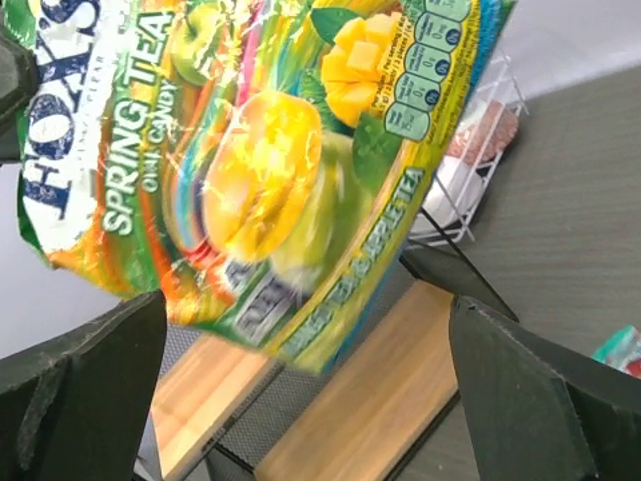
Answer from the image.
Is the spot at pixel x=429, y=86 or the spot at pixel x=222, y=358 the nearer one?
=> spot at pixel x=429, y=86
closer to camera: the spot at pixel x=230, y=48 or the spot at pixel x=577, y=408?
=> spot at pixel x=577, y=408
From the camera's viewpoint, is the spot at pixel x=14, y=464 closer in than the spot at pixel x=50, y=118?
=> yes
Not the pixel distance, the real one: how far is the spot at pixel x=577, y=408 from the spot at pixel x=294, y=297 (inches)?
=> 3.7
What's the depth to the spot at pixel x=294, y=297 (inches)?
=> 6.2
